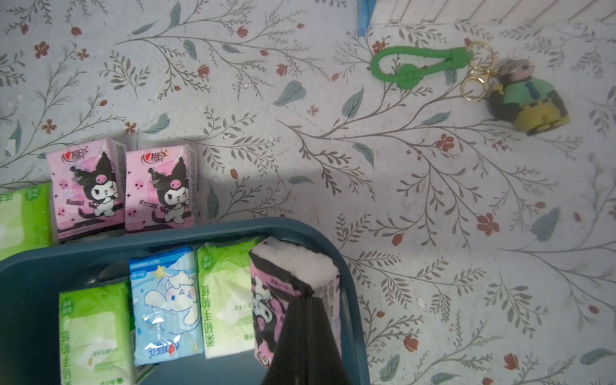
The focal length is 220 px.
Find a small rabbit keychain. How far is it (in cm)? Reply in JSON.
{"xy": [525, 102], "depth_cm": 18.2}
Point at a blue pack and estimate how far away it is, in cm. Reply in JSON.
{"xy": [163, 274], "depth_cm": 15.9}
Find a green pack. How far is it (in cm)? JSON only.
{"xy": [223, 260], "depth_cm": 15.3}
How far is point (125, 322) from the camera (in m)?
0.16
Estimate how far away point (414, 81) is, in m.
0.20
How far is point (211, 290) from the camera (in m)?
0.15
